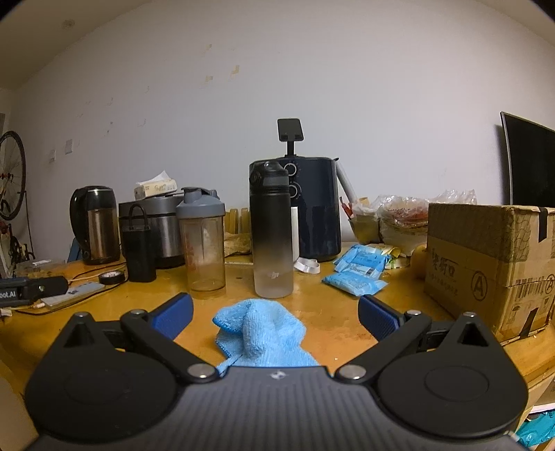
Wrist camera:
i need the depth for point column 411, row 101
(in m) A rough figure will do. Answer: 1.05 metres, roughly.
camera to point column 345, row 138 longer than camera to the blue cloth at column 262, row 333? Write 1 for yes and 0 for no. Answer: 1
how far is point column 106, row 246 from the blue cloth at column 262, row 333 in real life
(in m) A rough figure will do. Answer: I'd say 0.73 metres.
Please report the distance between the lens and point column 312, row 285. (in m) A rough figure will do. Answer: The camera is 0.53 metres from point column 312, row 285.
How much is the distance from point column 349, row 178 to point column 411, row 101, in m? A rough figure will do. Answer: roughly 0.55 metres
closest to cam between point column 106, row 246 and point column 361, row 54? Answer: Pretty sure it's point column 106, row 246.
